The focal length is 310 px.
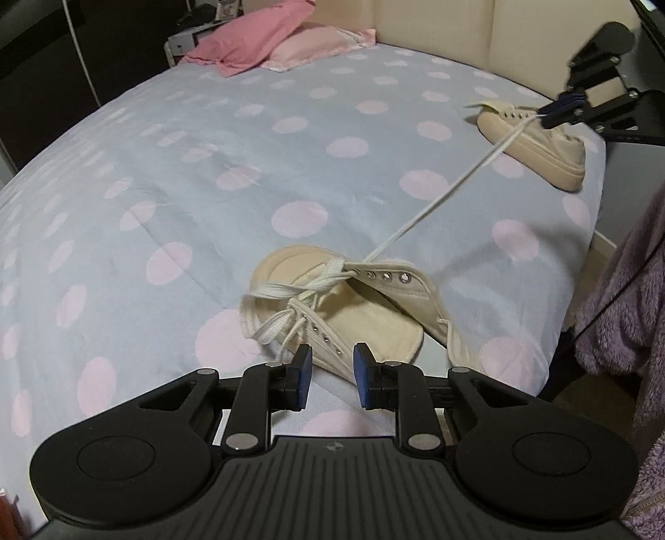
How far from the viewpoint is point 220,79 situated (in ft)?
2.753

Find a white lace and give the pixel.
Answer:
(437, 204)

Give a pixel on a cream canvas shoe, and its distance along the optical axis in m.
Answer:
(344, 307), 0.261 m

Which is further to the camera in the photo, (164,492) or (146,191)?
(146,191)

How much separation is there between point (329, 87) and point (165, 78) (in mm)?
908

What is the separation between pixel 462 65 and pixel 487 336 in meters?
0.968

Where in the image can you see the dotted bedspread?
(166, 175)

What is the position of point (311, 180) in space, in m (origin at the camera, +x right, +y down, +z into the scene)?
(-0.033, -0.143, 0.440)

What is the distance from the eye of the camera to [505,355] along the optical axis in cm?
27.6

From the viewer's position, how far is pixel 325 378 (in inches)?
10.75

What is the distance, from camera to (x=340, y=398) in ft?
0.860

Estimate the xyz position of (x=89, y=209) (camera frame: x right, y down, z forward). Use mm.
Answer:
(-490, -139, 466)

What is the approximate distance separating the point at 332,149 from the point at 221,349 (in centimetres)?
36.2

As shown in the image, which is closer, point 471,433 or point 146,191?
point 471,433

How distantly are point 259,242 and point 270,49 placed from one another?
35.40 inches

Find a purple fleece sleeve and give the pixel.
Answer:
(624, 315)

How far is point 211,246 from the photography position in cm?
37.6

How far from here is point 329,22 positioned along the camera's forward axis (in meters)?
0.986

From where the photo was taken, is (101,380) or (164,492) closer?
(164,492)

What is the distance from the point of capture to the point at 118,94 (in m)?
1.569

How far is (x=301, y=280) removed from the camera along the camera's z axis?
26.8cm
